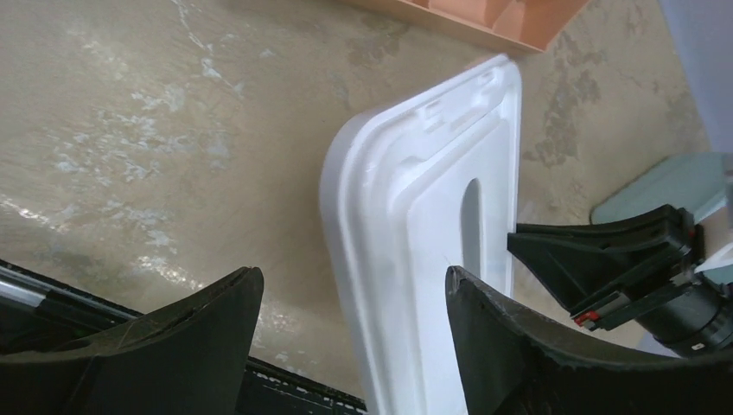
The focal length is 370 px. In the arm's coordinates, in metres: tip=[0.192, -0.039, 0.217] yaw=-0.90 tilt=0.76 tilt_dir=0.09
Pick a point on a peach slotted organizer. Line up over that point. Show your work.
Peach slotted organizer: pixel (484, 18)
Going straight down, the gripper lands at: (351, 272)
Error right in the image ≈ 0.230 m
Error up in the image ≈ 0.166 m
Image right, in the arm's axes = (cos(yaw), sin(yaw)) = (cos(-0.90), sin(-0.90)) = (0.622, -0.783)
Image up, in the arm's axes = (-sin(yaw), cos(yaw)) = (0.783, 0.622)
Move = error right × image right + error up × image up = 0.230 × (0.622, -0.783) + 0.166 × (0.783, 0.622) = (0.273, -0.077) m
Target = tip + move = (0.192, -0.039) + (0.273, -0.077) = (0.465, -0.116) m
Length of the move = √(0.273² + (-0.077)²) = 0.284 m
Lined up to begin with (within 0.02 m)? 0.284 ≥ 0.02, so no
